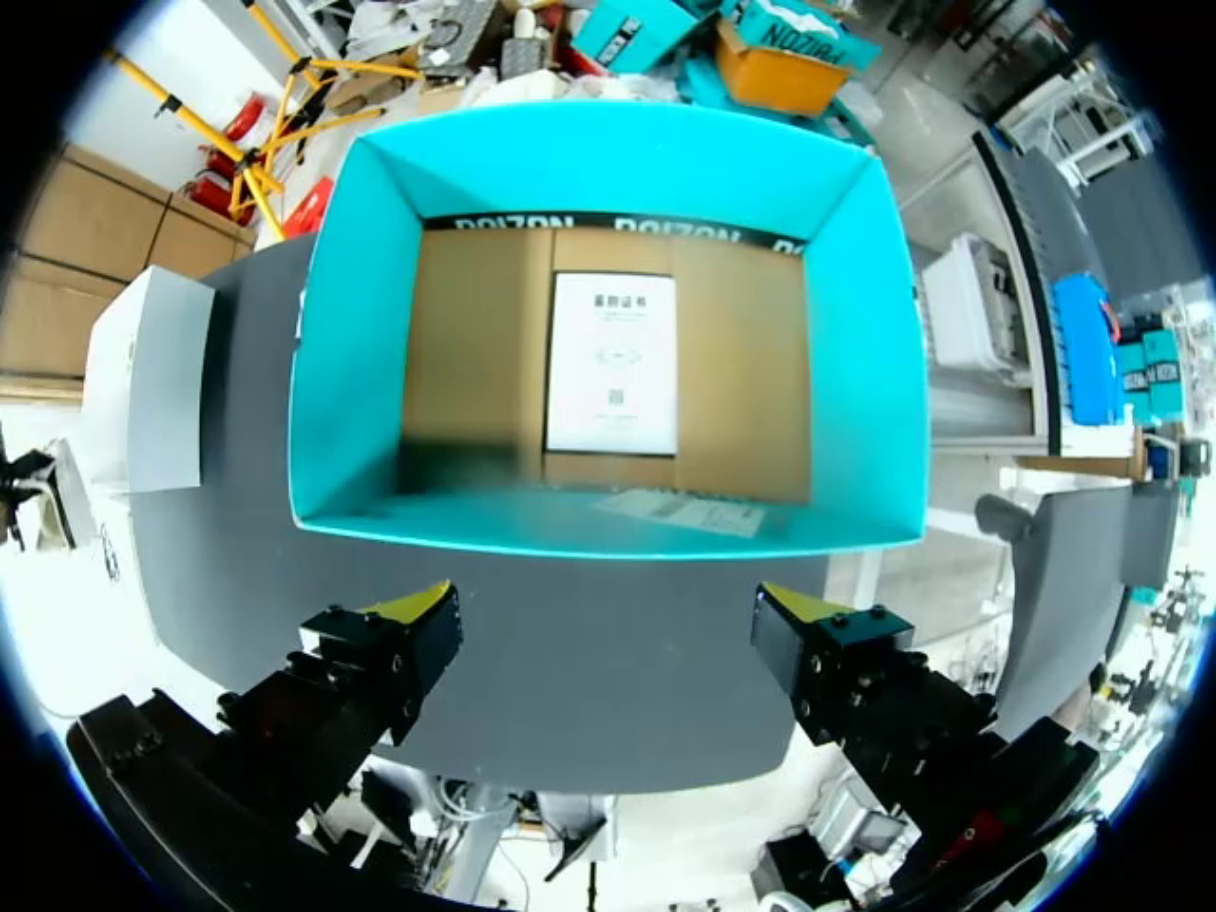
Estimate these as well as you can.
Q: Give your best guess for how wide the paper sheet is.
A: 11.0 cm
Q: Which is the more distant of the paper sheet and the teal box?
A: The paper sheet
